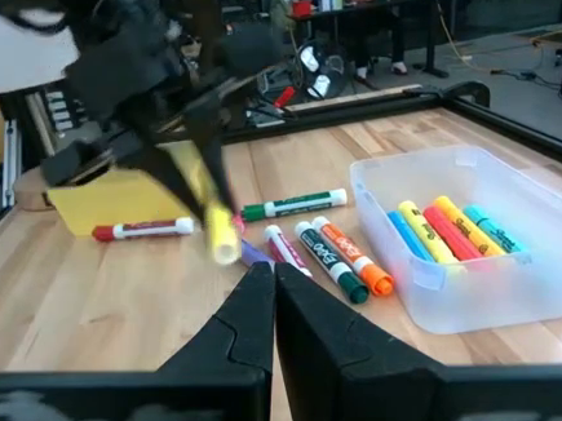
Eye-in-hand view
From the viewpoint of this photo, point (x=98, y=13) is 255 mm away.
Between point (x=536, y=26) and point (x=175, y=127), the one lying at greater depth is point (x=536, y=26).
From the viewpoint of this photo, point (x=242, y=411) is 34 mm away.
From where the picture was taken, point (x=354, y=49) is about 4288 mm away.
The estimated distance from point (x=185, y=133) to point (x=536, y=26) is 6161 mm.
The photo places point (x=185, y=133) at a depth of 286 mm.
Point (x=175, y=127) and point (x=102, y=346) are 185 mm apart.
